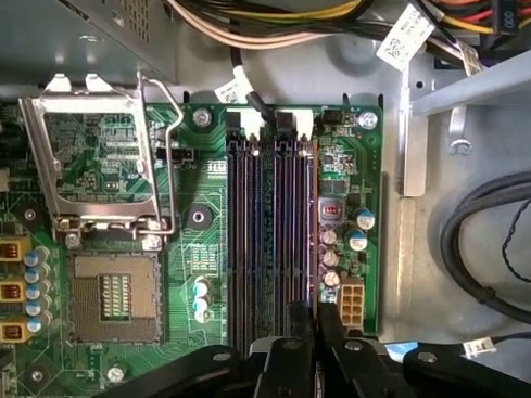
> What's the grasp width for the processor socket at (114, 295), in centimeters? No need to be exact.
4 centimeters.
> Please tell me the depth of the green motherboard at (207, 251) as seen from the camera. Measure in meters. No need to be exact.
0.19 meters.
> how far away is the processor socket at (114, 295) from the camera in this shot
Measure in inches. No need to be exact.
8 inches.
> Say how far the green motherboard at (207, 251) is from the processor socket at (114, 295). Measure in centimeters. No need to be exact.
5 centimeters.
